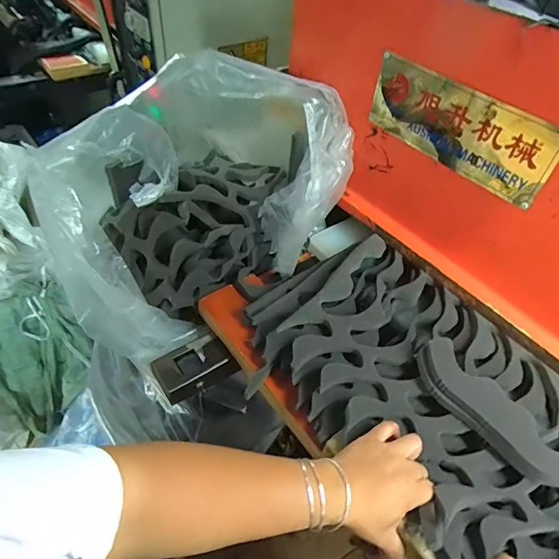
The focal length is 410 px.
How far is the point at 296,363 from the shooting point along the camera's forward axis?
552mm

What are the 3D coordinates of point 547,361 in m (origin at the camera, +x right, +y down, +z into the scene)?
(0.362, 0.110, 0.559)

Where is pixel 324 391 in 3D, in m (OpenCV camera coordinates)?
(0.057, 0.143, 0.532)

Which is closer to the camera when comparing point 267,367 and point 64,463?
point 64,463

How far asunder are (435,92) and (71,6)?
45.00 inches

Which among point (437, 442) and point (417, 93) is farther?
point (417, 93)

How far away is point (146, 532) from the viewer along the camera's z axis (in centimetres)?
33.2

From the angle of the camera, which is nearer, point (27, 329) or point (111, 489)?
point (111, 489)

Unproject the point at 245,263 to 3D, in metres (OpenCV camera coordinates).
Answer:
(-0.059, -0.028, 0.723)

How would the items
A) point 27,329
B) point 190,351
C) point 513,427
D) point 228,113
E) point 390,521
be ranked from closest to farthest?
point 390,521 < point 513,427 < point 190,351 < point 228,113 < point 27,329

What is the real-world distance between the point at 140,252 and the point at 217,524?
0.407 meters

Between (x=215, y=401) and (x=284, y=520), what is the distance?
0.436 metres

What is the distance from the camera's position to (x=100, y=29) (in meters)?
1.117

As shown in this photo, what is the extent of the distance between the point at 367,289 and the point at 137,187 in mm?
395

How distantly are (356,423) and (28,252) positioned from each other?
100.4cm

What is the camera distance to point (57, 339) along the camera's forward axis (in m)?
1.173

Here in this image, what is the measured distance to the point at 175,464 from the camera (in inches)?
14.32

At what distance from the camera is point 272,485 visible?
378 millimetres

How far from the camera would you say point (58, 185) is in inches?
18.96

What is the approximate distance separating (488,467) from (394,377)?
14.2 centimetres

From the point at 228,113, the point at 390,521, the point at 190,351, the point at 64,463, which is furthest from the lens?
the point at 228,113

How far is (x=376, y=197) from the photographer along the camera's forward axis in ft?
2.378

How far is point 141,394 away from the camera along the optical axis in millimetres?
771
